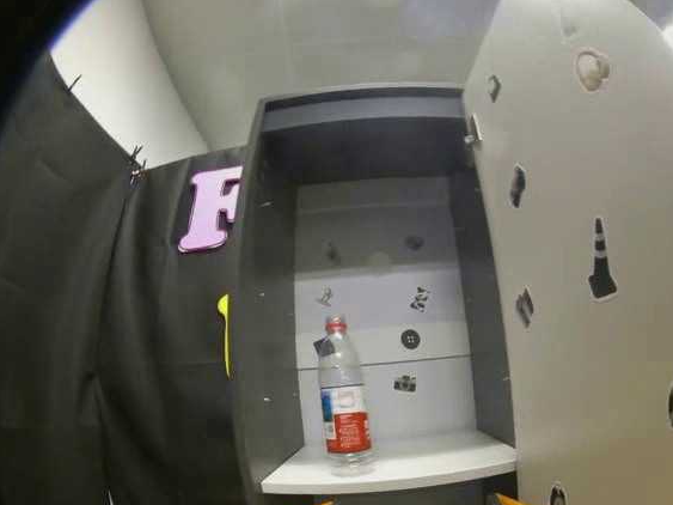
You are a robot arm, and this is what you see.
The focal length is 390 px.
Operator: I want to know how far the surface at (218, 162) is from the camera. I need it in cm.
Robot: About 126.2cm
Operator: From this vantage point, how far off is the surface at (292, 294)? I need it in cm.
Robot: About 78.6cm
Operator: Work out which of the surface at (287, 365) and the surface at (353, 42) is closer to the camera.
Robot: The surface at (287, 365)
